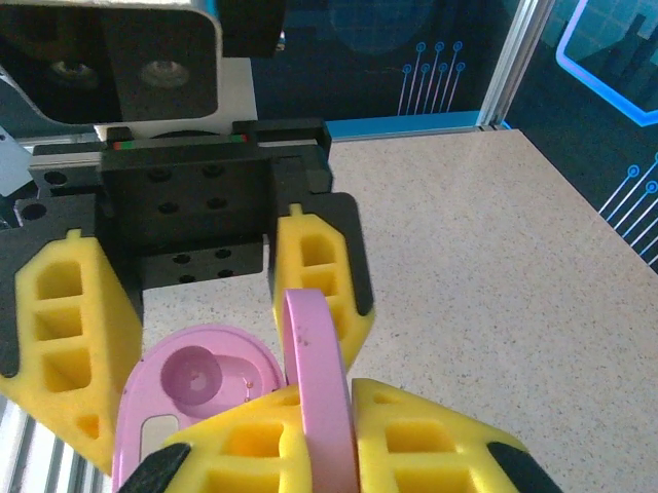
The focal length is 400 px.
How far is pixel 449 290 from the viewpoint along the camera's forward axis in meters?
0.53

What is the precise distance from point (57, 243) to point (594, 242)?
68.6cm

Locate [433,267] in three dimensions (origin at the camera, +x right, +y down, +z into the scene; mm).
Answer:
(140, 23, 549)

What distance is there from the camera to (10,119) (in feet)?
2.13

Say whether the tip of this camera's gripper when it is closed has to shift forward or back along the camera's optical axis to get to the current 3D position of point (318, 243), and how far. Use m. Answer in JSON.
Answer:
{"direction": "forward", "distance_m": 0.032}

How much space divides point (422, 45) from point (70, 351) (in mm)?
780

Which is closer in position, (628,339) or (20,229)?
(20,229)

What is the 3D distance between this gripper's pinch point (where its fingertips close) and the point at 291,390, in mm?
16

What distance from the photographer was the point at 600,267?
570mm

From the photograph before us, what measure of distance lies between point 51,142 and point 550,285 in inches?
32.18

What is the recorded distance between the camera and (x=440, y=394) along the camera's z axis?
0.43 metres

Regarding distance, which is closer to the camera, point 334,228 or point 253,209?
point 334,228

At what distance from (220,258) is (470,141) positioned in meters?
0.71

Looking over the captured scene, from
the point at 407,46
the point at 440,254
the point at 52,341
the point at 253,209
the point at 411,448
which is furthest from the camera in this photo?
the point at 407,46

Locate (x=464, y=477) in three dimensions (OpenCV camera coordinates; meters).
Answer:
(0.019, 0.032, 0.057)

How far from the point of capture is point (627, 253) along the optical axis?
0.59 meters

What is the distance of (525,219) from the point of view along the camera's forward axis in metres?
0.63

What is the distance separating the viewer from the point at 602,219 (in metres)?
0.64

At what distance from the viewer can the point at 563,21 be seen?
67.2cm

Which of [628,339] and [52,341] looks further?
[628,339]

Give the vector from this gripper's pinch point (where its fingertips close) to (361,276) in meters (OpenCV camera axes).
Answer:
(0.008, -0.027, 0.029)

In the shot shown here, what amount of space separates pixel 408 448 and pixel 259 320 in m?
0.42

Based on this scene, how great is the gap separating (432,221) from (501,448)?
0.57 m

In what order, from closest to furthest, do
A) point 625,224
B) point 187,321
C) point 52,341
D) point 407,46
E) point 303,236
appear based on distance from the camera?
1. point 52,341
2. point 303,236
3. point 187,321
4. point 625,224
5. point 407,46

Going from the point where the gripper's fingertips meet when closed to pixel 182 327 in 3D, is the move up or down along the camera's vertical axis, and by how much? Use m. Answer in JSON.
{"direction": "down", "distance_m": 0.054}

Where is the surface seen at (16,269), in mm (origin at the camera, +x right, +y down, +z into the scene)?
(-81, 5, 102)

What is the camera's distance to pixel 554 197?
66.8 cm
